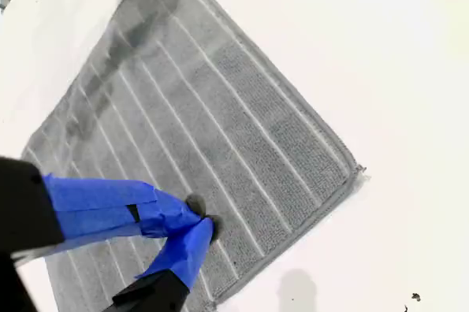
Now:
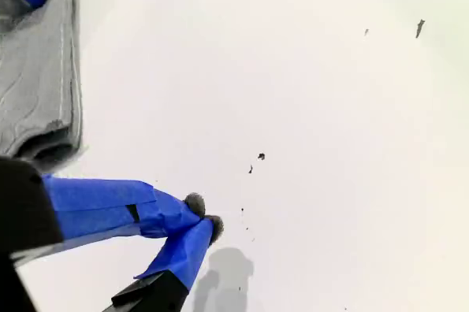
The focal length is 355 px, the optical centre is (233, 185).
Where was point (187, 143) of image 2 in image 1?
[309, 255]
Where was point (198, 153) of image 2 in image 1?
[324, 269]
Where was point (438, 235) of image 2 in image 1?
out of view
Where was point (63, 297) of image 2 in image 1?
out of view
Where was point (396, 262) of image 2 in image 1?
out of view
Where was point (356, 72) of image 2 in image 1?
out of view
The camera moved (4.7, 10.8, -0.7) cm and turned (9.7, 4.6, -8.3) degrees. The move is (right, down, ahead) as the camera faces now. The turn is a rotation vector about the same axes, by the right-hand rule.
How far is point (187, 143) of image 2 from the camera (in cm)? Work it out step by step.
Match in image 1: (309, 255)
Lens distortion: small
With the camera's turn undone = (309, 255) rotated by (-9.7, -4.6, 8.3) degrees = (267, 327)
Parallax in y = 327 - 143 = 184 px
Pixels from centre = 327 - 185 = 142 px
Depth = (focal length × move down - pixels from centre × move ahead) / parallax = (355 × 10.8 - 142 × (-0.7)) / 184 = (3834 - (-99.4)) / 184 = 3933.4 / 184 = 21.4 cm
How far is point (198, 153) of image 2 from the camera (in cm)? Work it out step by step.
Match in image 1: (324, 269)
Lens distortion: small
With the camera's turn undone = (324, 269) rotated by (-9.7, -4.6, 8.3) degrees = (281, 345)
Parallax in y = 345 - 153 = 192 px
Pixels from centre = 345 - 185 = 160 px
Depth = (focal length × move down - pixels from centre × move ahead) / parallax = (355 × 10.8 - 160 × (-0.7)) / 192 = (3834 - (-112)) / 192 = 3946 / 192 = 20.6 cm
